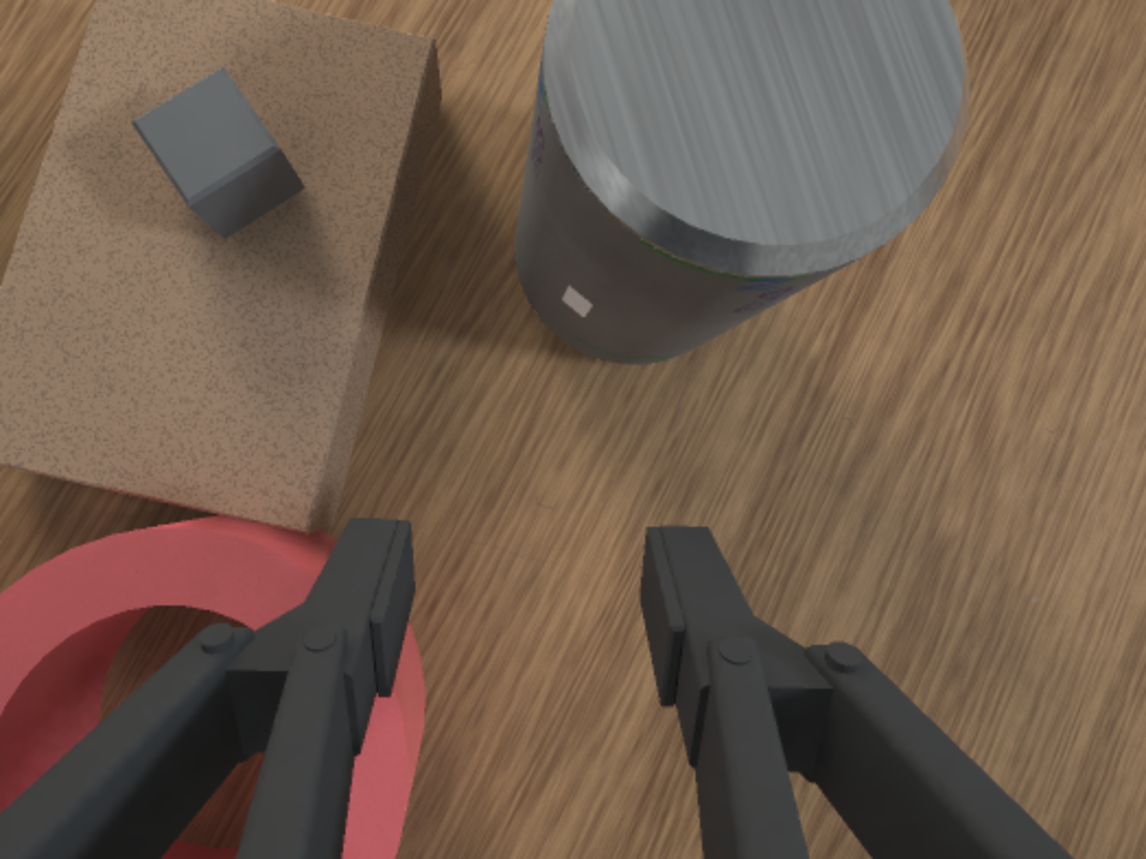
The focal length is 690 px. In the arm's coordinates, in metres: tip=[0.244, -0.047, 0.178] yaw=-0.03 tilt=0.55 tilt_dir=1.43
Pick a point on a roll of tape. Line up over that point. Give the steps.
Roll of tape: at (57, 683)
Where the gripper would land: (510, 523)
Error right in the image: about -0.114 m
Error up in the image: about -0.038 m
Image right, in the arm's axes = (cos(yaw), sin(yaw)) = (cos(-0.03), sin(-0.03)) = (1.000, -0.030)
Image up, in the arm's axes = (-sin(yaw), cos(yaw)) = (0.030, 1.000)
Move = error right * image right + error up * image up = -0.114 * (1.000, -0.030) + (-0.038) * (0.030, 1.000) = (-0.115, -0.035) m
Target = tip + move = (0.244, -0.047) + (-0.115, -0.035) = (0.129, -0.082) m
Distance to move = sqrt((-0.115)^2 + (-0.035)^2) = 0.120 m
Lined up before the move (within 0.02 m)? 0.120 >= 0.02, so no
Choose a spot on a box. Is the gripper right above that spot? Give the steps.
Box: at (191, 311)
Where the gripper would land: (510, 523)
Error right in the image: about -0.087 m
Error up in the image: about 0.056 m
Image right, in the arm's axes = (cos(yaw), sin(yaw)) = (cos(-0.03), sin(-0.03)) = (1.000, -0.030)
Image up, in the arm's axes = (-sin(yaw), cos(yaw)) = (0.030, 1.000)
Move = error right * image right + error up * image up = -0.087 * (1.000, -0.030) + 0.056 * (0.030, 1.000) = (-0.085, 0.059) m
Target = tip + move = (0.244, -0.047) + (-0.085, 0.059) = (0.159, 0.012) m
Distance to move = sqrt((-0.085)^2 + 0.059^2) = 0.103 m
Lined up (within 0.02 m)? 0.103 >= 0.02, so no
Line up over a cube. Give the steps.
Cube: at (219, 154)
Where the gripper would land: (510, 523)
Error right in the image: about -0.073 m
Error up in the image: about 0.089 m
Image right, in the arm's axes = (cos(yaw), sin(yaw)) = (cos(-0.03), sin(-0.03)) = (1.000, -0.030)
Image up, in the arm's axes = (-sin(yaw), cos(yaw)) = (0.030, 1.000)
Move = error right * image right + error up * image up = -0.073 * (1.000, -0.030) + 0.089 * (0.030, 1.000) = (-0.070, 0.091) m
Target = tip + move = (0.244, -0.047) + (-0.070, 0.091) = (0.174, 0.044) m
Distance to move = sqrt((-0.070)^2 + 0.091^2) = 0.115 m
Lined up before the move (within 0.02 m)? 0.115 >= 0.02, so no
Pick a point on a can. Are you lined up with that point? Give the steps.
Can: at (729, 112)
Where the gripper would land: (510, 523)
Error right in the image: about 0.030 m
Error up in the image: about 0.076 m
Image right, in the arm's axes = (cos(yaw), sin(yaw)) = (cos(-0.03), sin(-0.03)) = (1.000, -0.030)
Image up, in the arm's axes = (-sin(yaw), cos(yaw)) = (0.030, 1.000)
Move = error right * image right + error up * image up = 0.030 * (1.000, -0.030) + 0.076 * (0.030, 1.000) = (0.032, 0.075) m
Target = tip + move = (0.244, -0.047) + (0.032, 0.075) = (0.276, 0.028) m
Distance to move = sqrt(0.032^2 + 0.075^2) = 0.082 m
Lined up (within 0.02 m)? 0.082 >= 0.02, so no
